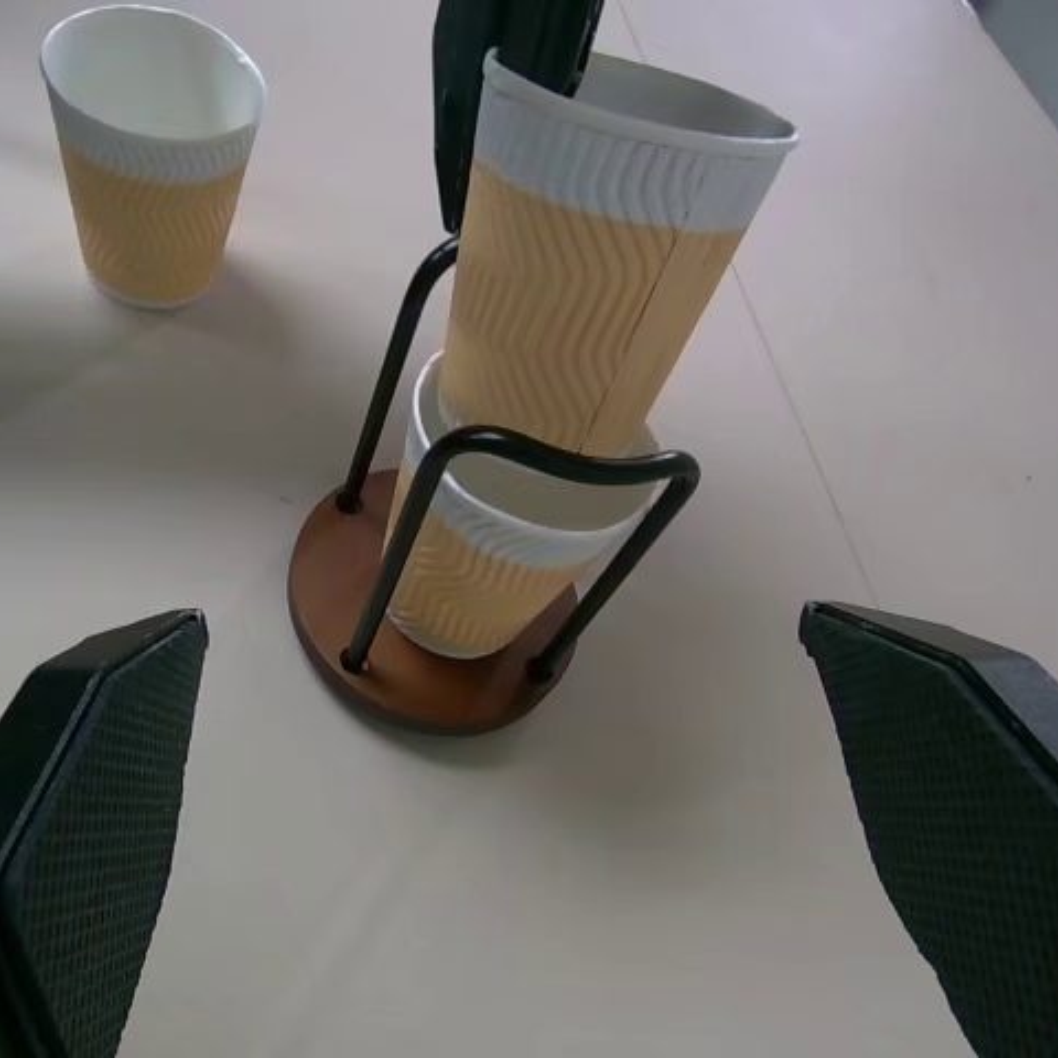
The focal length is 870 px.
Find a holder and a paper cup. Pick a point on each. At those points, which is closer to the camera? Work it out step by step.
Holder: at (404, 684), depth ≈ 27.6 cm
Paper cup: at (153, 93), depth ≈ 32.5 cm
Compare the depths: 27.6 < 32.5
Closer: holder
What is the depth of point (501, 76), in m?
0.162
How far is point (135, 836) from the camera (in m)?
0.079
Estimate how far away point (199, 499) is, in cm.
31.8
